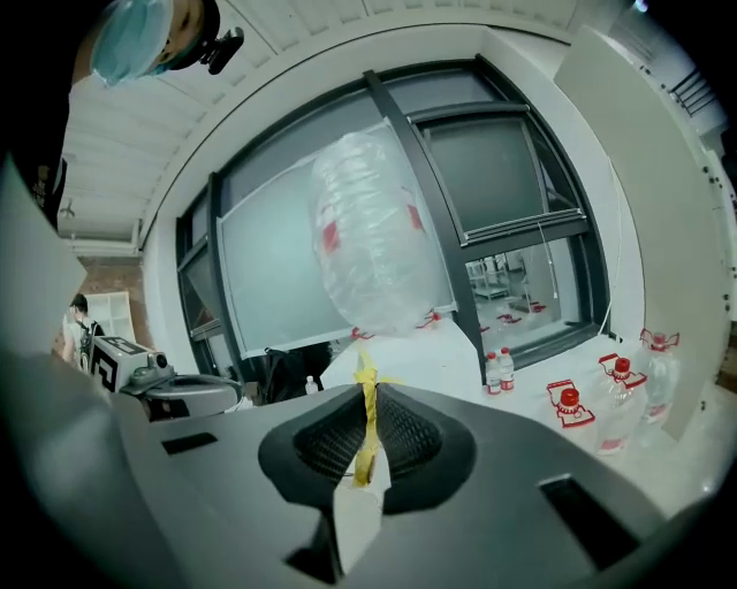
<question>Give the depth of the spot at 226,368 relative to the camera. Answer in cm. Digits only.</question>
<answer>150.3</answer>
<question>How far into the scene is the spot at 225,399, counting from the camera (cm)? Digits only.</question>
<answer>13.1</answer>
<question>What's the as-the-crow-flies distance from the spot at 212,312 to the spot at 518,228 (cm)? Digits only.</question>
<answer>244.3</answer>
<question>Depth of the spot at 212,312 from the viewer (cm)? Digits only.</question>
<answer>134.3</answer>
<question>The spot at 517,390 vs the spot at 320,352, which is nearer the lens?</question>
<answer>spot at 517,390</answer>
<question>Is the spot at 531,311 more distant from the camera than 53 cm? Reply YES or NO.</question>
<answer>YES.</answer>
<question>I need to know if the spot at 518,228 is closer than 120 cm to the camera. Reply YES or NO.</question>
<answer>YES.</answer>
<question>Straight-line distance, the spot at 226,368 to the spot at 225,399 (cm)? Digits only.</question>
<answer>210.8</answer>
